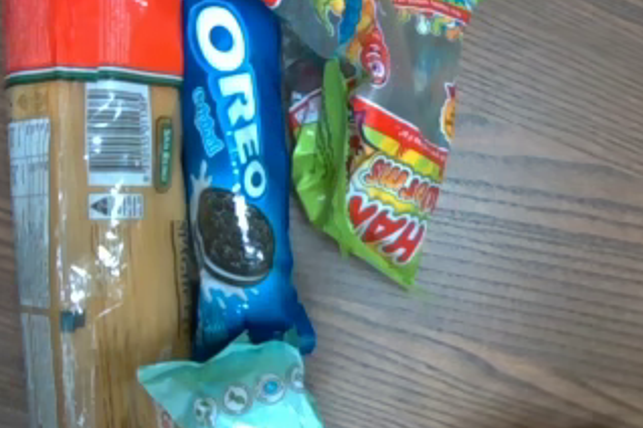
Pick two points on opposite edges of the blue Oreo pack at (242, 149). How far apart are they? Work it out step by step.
Real size ~ 4.8 cm
Endpoints: (182, 154), (285, 147)
Size in pixels = sqrt((285 - 182)**2 + (154 - 147)**2) = 103 px
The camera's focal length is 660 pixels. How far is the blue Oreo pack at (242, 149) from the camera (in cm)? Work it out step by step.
Depth = focal length * real size / size in pixels = 660 * 4.8 / 103 = 30.8 cm
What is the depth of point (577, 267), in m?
0.376
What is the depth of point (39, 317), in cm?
27.9
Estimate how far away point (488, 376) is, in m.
0.368
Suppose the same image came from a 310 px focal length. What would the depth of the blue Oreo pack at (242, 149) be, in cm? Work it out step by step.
Depth = focal length * real size / size in pixels = 310 * 4.8 / 103 = 14.4 cm
